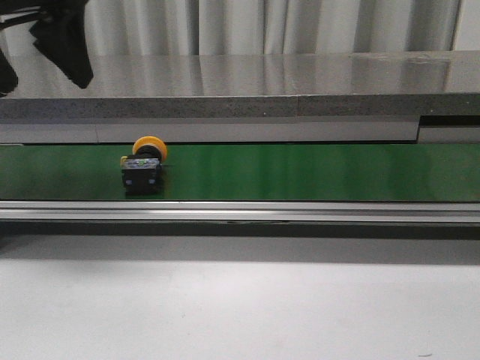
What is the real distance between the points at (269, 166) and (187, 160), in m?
0.100
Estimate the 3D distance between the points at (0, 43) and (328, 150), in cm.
139.7
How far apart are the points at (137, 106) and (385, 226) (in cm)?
45.7
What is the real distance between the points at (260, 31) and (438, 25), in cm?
56.5
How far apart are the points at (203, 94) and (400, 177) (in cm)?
37.7
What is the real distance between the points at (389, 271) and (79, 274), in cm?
30.4
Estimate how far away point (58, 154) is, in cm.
47.4
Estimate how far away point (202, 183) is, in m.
0.389
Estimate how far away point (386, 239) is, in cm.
40.6
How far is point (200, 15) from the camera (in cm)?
118.3
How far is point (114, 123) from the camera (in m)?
0.689
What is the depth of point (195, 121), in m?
0.686
